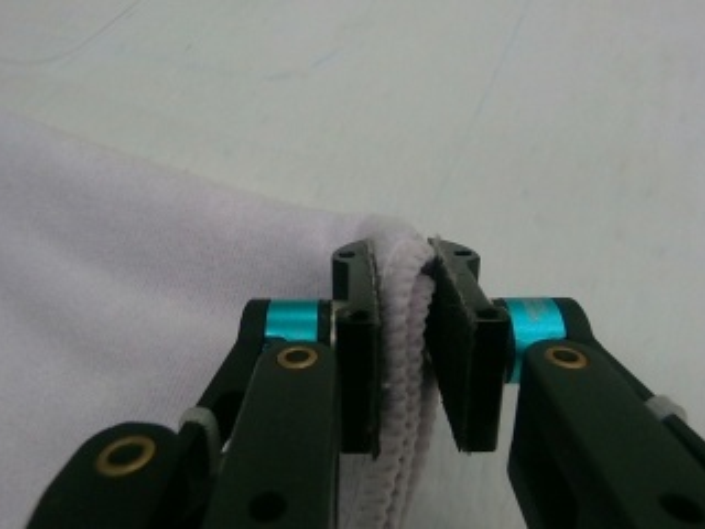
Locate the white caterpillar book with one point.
I don't see a white caterpillar book.

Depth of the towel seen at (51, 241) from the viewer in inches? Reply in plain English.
6.6 inches from the camera.

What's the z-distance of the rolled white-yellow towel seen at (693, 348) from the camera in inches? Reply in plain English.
I can't see the rolled white-yellow towel here.

